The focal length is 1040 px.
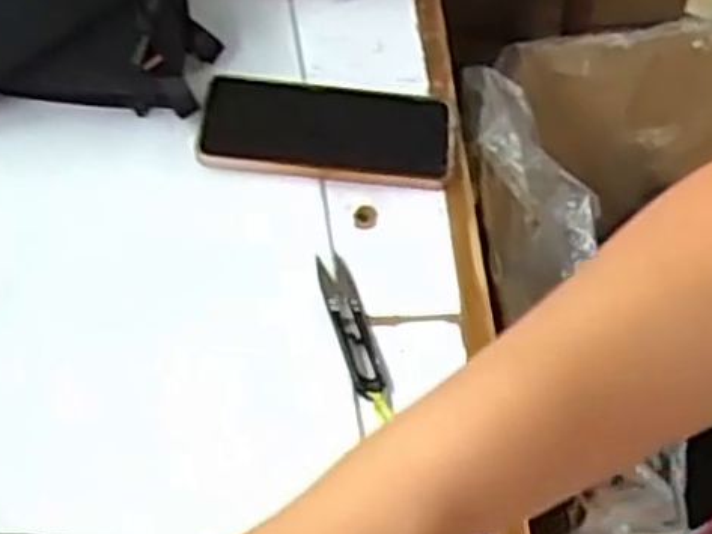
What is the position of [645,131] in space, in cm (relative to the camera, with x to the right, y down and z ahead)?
(31.5, -14.8, 112.7)

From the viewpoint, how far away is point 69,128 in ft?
2.327

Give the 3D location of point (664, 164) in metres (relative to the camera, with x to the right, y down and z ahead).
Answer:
(0.350, -0.116, 1.172)

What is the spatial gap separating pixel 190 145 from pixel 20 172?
0.371ft

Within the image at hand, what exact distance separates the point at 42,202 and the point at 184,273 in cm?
10.7

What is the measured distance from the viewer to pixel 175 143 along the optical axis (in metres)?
0.694

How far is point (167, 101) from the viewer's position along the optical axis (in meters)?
0.693

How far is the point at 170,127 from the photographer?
0.697 meters

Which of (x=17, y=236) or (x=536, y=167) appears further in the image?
(x=536, y=167)

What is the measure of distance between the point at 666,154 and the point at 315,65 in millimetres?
566

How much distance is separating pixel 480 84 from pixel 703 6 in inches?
45.02

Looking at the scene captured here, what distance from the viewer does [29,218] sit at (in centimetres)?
68.5

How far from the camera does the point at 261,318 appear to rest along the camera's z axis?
2.134ft

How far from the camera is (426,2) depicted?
80.3cm

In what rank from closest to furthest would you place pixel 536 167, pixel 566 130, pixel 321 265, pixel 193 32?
pixel 321 265 → pixel 193 32 → pixel 536 167 → pixel 566 130

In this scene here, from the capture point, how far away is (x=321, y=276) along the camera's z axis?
0.633m

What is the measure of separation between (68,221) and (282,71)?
176mm

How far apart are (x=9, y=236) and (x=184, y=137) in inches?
5.02

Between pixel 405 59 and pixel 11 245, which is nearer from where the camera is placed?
pixel 11 245

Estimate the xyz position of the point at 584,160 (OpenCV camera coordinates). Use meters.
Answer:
(0.245, -0.114, 1.108)

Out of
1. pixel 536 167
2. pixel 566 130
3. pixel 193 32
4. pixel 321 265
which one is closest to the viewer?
pixel 321 265

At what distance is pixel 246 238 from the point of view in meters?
0.668

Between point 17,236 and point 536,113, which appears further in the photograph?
point 536,113
